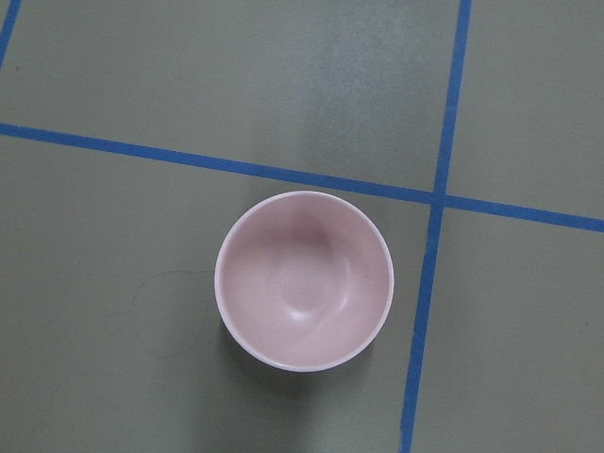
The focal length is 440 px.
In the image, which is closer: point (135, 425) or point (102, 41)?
point (135, 425)

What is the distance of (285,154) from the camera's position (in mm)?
367

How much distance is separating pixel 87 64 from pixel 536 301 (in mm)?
427

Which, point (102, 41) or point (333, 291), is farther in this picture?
point (102, 41)

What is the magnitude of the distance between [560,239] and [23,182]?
449 mm

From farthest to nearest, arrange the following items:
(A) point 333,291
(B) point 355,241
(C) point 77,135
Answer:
1. (C) point 77,135
2. (A) point 333,291
3. (B) point 355,241

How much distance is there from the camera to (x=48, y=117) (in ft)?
1.243

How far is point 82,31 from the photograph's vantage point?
15.29 inches

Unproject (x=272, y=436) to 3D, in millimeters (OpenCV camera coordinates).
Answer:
(-23, 164, 337)

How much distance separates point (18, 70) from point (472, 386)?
1.535 ft

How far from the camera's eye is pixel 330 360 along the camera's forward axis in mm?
288

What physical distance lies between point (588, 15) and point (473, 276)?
249 millimetres

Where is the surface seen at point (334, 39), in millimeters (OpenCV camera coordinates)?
(28, -162, 378)

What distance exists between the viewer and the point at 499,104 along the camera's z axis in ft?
1.197

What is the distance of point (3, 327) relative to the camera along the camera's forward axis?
35.5cm

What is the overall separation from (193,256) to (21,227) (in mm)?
150

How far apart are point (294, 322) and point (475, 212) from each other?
17.0 centimetres

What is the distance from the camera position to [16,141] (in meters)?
0.377

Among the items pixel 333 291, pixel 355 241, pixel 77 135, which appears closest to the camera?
pixel 355 241

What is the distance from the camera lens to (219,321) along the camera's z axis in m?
0.352

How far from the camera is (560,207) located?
0.352 m

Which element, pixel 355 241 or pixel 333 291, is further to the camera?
pixel 333 291

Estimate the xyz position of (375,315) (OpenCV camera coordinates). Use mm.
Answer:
(50, 62, 297)
